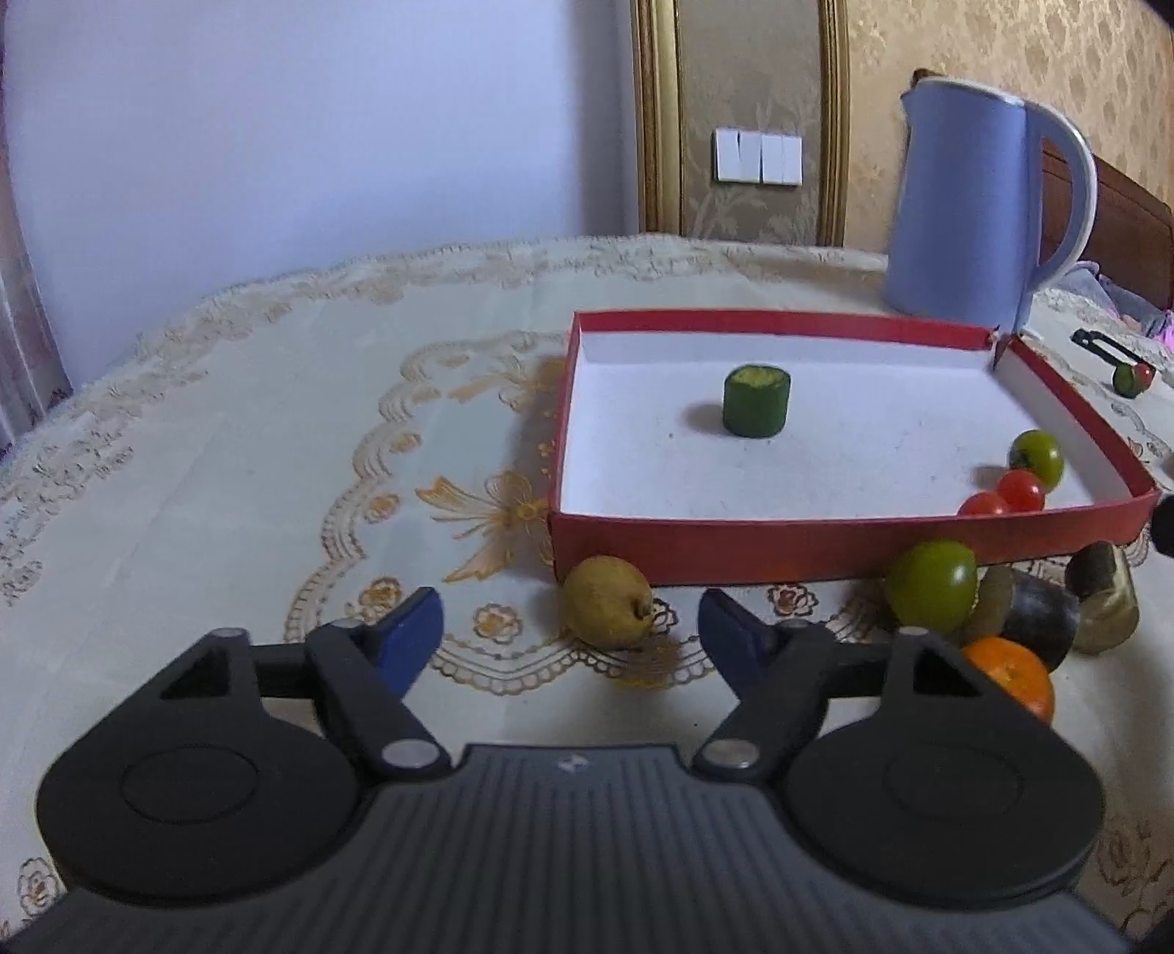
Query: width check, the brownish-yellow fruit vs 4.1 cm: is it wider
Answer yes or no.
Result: no
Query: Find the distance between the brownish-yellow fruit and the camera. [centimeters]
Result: 16.4
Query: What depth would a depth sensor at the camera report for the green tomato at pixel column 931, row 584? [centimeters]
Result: 14.9
